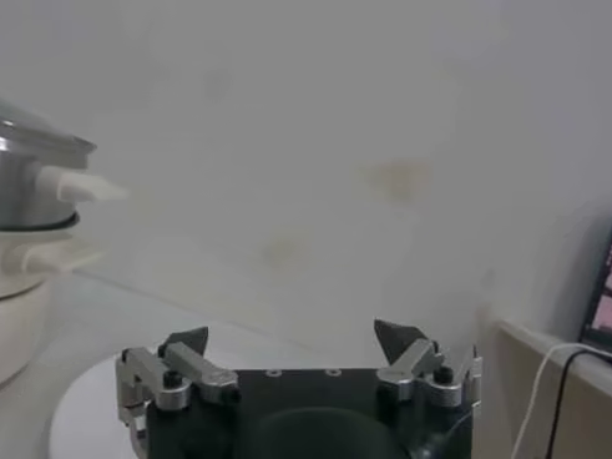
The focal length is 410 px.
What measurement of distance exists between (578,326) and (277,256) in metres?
0.545

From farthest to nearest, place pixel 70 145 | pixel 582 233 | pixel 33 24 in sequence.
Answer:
1. pixel 582 233
2. pixel 33 24
3. pixel 70 145

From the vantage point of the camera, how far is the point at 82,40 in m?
0.634

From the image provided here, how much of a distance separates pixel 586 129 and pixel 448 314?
1.242 ft

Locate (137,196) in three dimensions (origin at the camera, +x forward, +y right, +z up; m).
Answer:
(0.647, -0.273, 0.053)

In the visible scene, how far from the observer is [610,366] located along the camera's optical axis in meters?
0.574

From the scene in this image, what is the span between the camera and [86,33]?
0.634 m

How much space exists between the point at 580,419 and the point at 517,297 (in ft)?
0.831

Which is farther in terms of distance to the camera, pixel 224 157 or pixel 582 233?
pixel 582 233

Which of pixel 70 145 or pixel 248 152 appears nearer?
pixel 70 145

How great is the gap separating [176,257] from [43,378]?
1.037 ft

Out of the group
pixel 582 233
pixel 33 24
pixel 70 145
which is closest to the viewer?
pixel 70 145

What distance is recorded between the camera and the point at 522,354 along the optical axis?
636mm

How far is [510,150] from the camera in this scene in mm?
697

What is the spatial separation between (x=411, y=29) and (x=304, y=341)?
531 millimetres

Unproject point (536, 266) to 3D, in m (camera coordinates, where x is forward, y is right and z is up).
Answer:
(0.727, 0.392, -0.063)

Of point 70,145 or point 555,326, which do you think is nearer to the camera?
point 70,145

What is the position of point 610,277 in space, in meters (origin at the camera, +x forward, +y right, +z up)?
(0.696, 0.490, -0.078)

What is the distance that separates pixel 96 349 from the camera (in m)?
0.439

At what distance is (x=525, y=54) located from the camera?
0.682m

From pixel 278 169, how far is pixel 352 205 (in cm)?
13.3

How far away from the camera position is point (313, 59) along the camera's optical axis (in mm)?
652

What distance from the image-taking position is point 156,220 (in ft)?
2.137
